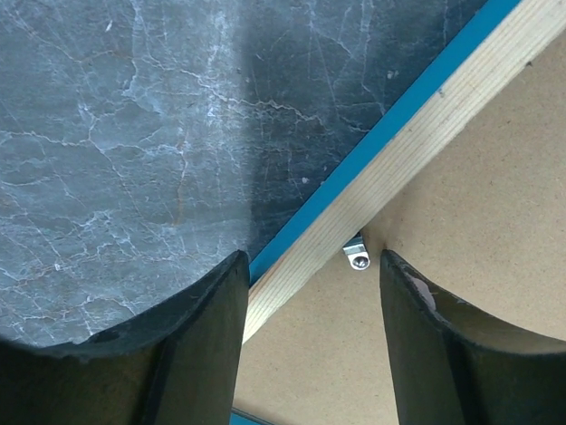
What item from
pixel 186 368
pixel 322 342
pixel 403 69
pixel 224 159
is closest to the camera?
pixel 186 368

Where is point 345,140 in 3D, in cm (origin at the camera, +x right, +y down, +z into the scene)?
(2.2, -2.5, 13.5)

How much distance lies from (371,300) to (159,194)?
9.8 cm

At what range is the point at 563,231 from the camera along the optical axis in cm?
14.4

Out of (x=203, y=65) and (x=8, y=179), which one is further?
(x=8, y=179)

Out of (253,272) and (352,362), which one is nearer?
(253,272)

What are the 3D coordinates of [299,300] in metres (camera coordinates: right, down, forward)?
(0.008, 0.039, 0.172)

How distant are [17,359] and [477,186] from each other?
0.141 m

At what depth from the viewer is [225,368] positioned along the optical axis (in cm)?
10.7

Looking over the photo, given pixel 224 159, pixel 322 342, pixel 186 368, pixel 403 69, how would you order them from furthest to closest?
pixel 322 342, pixel 224 159, pixel 403 69, pixel 186 368

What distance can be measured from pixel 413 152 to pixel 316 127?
0.116 feet

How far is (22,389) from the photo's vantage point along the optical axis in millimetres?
41

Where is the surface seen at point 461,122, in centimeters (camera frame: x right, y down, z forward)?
(5.2, -2.6, 10.9)

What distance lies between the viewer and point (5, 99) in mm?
139

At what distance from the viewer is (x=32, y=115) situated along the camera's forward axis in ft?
0.463

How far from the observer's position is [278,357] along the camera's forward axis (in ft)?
0.620

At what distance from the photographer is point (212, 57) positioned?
12.5cm

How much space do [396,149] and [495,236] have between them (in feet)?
0.221

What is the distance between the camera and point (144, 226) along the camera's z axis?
16.2cm

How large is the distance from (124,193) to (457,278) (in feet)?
0.457

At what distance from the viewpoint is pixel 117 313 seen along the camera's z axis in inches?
7.48

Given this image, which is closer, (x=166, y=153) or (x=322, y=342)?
(x=166, y=153)

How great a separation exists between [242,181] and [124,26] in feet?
0.200
